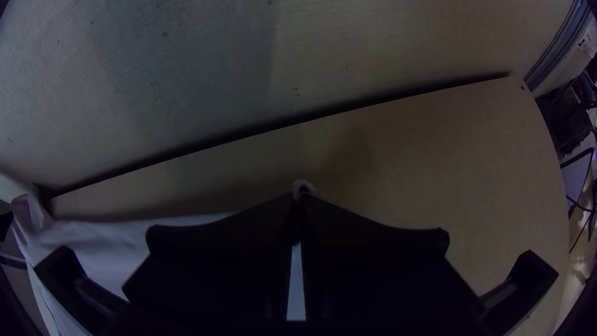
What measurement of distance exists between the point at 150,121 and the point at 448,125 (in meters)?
0.23

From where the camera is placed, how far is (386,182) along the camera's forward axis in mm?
131

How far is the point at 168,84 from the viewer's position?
0.11 metres

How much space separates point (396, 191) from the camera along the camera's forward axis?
12.8 cm

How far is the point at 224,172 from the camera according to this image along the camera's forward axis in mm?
144

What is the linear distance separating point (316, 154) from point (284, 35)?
0.257ft

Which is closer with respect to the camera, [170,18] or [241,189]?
[170,18]

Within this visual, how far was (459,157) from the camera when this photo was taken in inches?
5.11

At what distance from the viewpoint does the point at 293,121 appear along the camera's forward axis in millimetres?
171

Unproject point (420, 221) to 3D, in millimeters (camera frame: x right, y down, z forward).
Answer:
(81, 53, 118)

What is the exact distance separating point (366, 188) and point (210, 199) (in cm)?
10.6

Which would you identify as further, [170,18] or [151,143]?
[151,143]

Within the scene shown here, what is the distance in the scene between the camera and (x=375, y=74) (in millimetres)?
142

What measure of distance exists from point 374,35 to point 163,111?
0.14 meters

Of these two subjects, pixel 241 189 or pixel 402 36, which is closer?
pixel 402 36

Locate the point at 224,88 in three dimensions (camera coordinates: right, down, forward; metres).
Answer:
(-0.044, -0.033, 0.123)

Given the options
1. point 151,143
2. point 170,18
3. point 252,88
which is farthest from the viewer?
point 151,143

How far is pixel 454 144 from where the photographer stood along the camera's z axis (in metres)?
0.13

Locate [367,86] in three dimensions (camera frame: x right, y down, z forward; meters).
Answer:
(0.053, -0.042, 0.152)

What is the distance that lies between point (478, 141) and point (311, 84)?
148mm

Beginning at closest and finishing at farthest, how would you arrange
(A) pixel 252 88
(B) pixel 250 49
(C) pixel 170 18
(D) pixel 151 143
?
(C) pixel 170 18 < (B) pixel 250 49 < (A) pixel 252 88 < (D) pixel 151 143

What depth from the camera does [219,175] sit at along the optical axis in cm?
14.4
